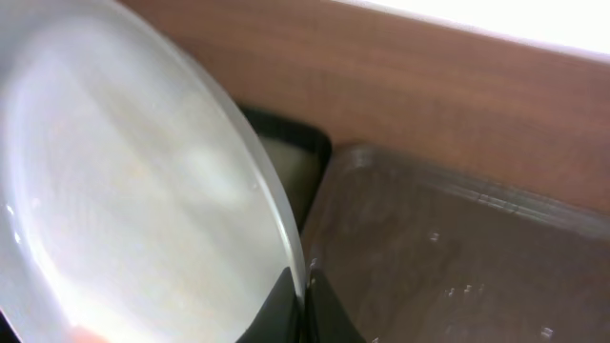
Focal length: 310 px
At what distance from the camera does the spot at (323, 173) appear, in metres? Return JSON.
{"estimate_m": 0.311}
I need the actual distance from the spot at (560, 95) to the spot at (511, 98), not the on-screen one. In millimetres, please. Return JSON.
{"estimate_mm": 68}
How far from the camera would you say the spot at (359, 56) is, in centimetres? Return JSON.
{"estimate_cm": 41.9}
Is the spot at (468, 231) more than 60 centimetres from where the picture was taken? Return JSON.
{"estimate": false}
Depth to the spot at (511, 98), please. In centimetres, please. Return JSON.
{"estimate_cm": 39.0}
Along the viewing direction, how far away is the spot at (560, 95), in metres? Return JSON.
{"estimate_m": 0.395}
